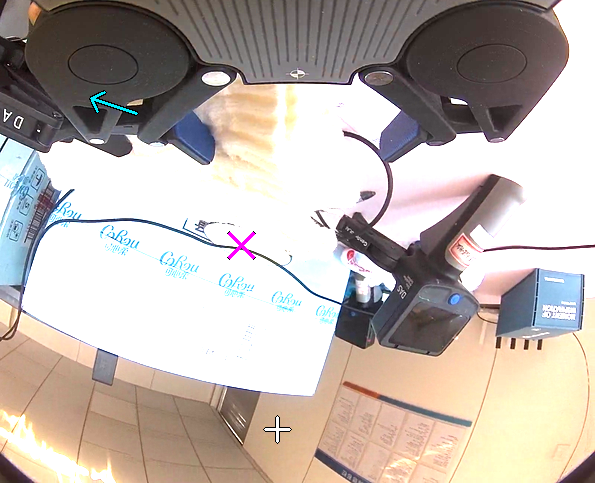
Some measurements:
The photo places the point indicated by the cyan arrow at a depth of 0.057 m.
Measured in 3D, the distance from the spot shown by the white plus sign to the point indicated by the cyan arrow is 3.061 m.
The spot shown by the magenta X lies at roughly 0.345 m from the camera.
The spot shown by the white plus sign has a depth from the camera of 2.275 m.
